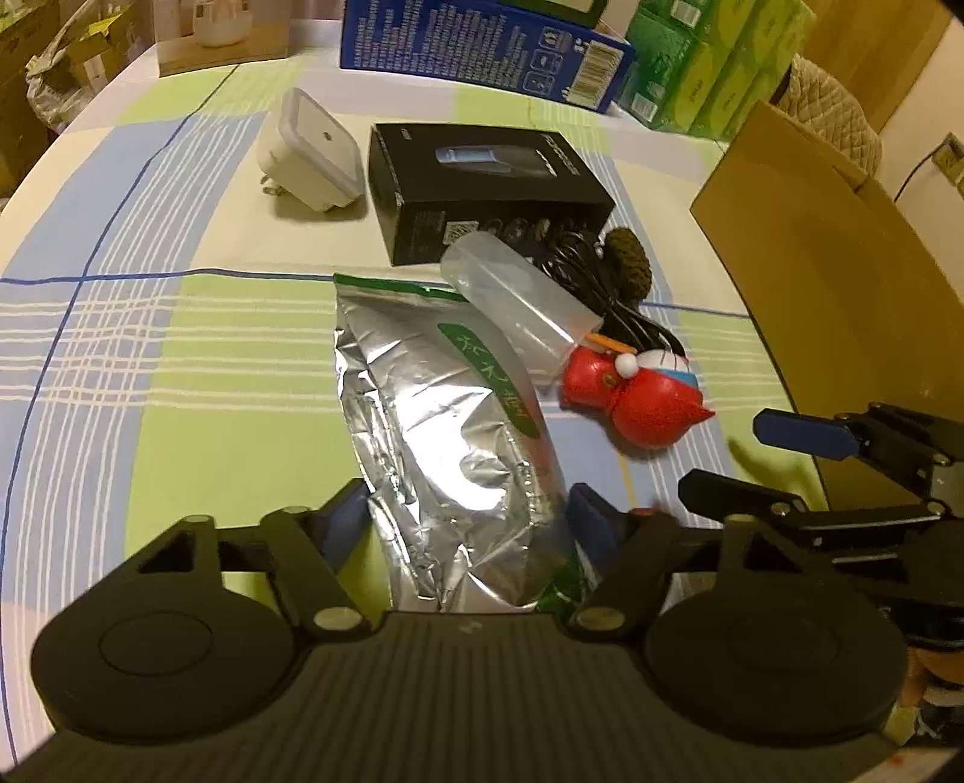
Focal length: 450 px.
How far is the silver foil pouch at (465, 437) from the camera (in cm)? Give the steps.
Real size ≈ 6.4 cm
Edge pixels: (360, 464), (542, 418)
Size in the image = √((542 − 360)² + (464 − 418)²) = 188 px
Distance = focal length × real size / size in the image = 450 × 6.4 / 188 = 15.3 cm
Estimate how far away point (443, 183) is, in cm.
20.4
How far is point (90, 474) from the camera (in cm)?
13.4
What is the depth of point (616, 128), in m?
0.393
